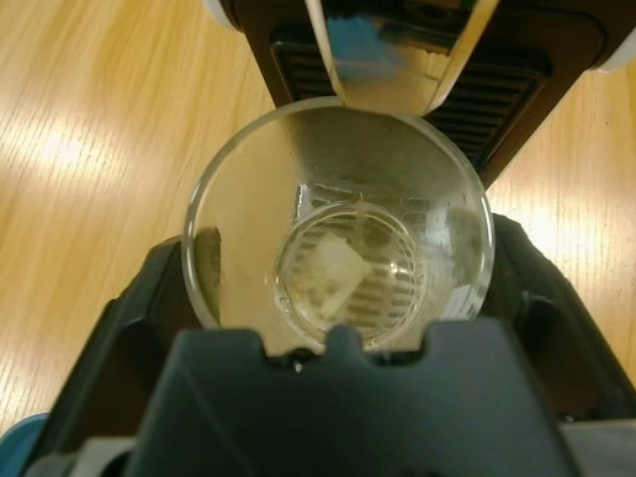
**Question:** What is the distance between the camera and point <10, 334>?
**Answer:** 8.1 inches

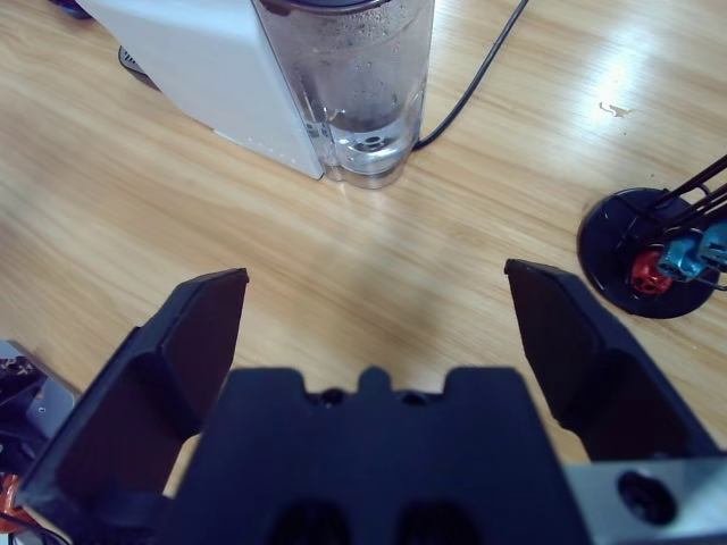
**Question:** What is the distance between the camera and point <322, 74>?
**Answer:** 7.4 inches

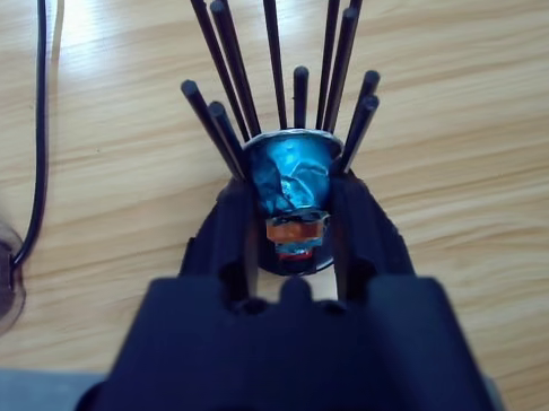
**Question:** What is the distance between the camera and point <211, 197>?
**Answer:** 11.0 inches

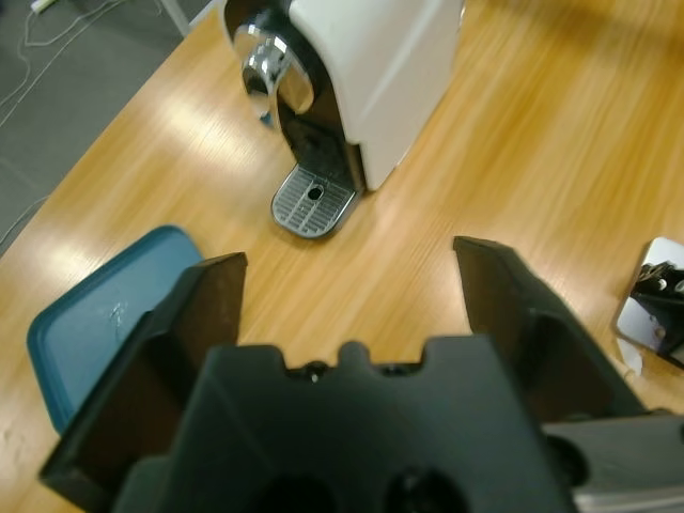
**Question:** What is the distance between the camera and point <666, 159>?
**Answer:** 13.2 inches

